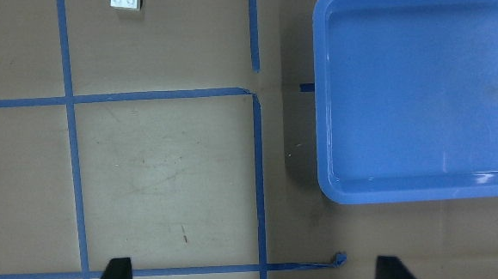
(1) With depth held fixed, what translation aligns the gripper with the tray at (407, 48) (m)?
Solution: Translate 0.213m to the right and 0.106m up.
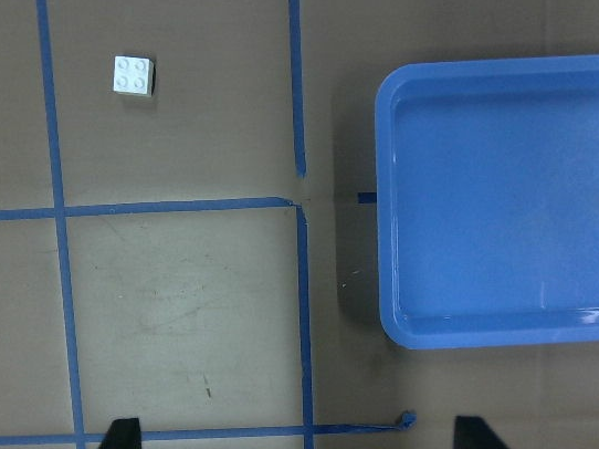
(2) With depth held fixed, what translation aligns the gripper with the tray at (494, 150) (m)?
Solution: Translate 0.212m to the right and 0.104m up.
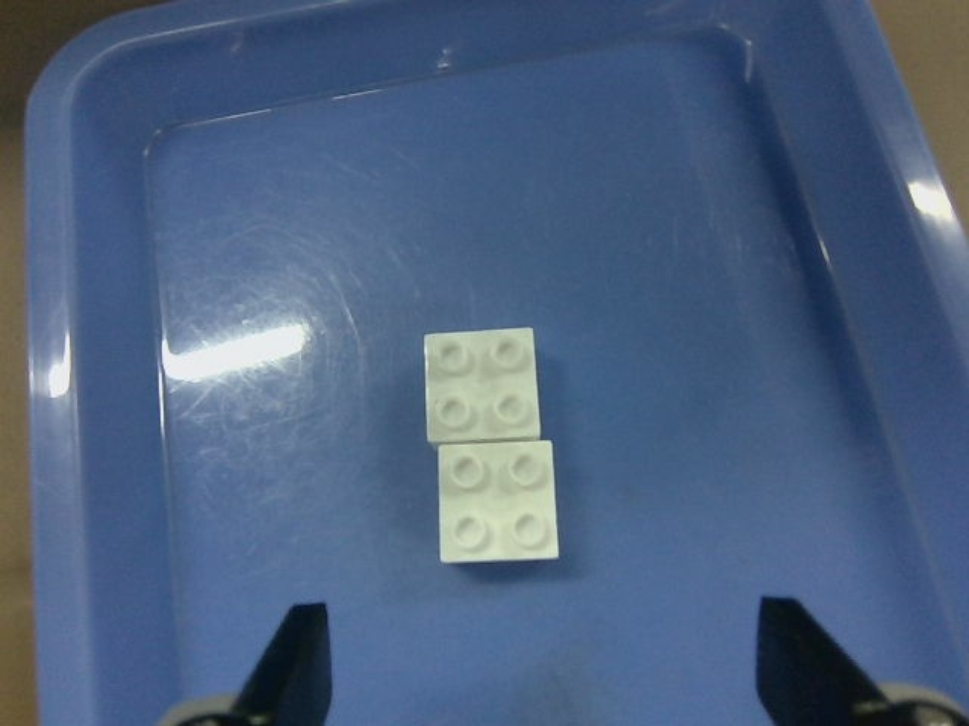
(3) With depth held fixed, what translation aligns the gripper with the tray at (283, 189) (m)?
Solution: Translate 0.082m to the left and 0.107m up.
